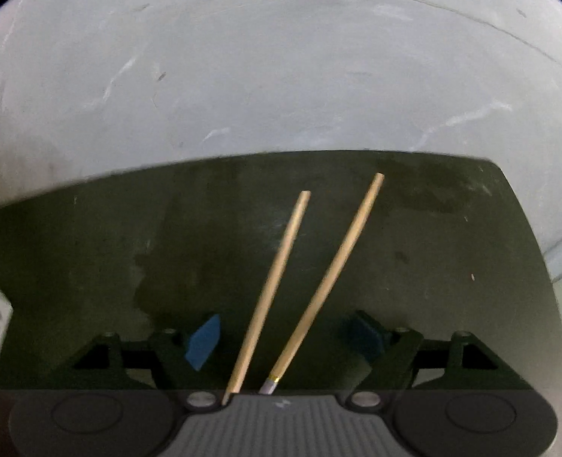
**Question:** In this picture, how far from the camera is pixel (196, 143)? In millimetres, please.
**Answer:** 232

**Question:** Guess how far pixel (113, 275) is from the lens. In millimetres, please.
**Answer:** 184

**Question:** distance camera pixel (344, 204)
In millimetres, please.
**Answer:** 207

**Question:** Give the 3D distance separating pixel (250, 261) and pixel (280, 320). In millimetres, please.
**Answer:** 44

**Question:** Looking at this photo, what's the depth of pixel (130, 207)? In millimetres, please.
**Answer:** 217

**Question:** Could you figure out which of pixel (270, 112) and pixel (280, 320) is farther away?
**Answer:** pixel (270, 112)

